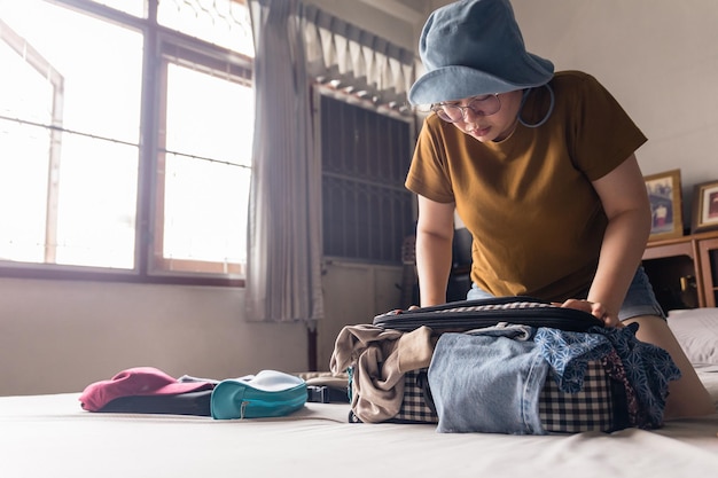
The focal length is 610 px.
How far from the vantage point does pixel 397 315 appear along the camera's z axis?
1.10 m

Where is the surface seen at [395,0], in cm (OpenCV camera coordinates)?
(27, -178, 453)

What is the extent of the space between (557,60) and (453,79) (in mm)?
2950

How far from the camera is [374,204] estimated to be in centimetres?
434

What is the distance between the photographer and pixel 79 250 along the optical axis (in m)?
3.07

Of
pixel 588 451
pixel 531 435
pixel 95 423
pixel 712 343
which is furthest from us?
pixel 712 343

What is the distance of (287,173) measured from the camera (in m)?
3.70

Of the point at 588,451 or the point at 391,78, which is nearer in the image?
the point at 588,451

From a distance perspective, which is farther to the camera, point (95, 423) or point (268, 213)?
point (268, 213)

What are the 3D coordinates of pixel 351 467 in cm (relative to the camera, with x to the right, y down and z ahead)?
(-1, 27, 72)

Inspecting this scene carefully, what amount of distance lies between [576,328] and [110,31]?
10.5 ft

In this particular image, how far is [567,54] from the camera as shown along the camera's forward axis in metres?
3.74

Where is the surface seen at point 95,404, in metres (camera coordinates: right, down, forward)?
(-0.60, 0.38, 1.38)

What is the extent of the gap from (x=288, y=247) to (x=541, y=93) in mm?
2549

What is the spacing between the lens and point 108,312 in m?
3.05

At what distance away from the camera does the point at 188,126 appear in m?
3.56

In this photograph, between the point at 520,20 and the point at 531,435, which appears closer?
the point at 531,435

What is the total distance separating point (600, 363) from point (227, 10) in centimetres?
354

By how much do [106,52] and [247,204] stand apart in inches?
44.2

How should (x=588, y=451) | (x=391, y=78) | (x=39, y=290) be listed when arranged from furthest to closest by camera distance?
(x=391, y=78) → (x=39, y=290) → (x=588, y=451)

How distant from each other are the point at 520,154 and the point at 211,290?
254 cm

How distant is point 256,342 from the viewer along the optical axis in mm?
3600

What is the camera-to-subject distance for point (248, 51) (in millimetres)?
3904
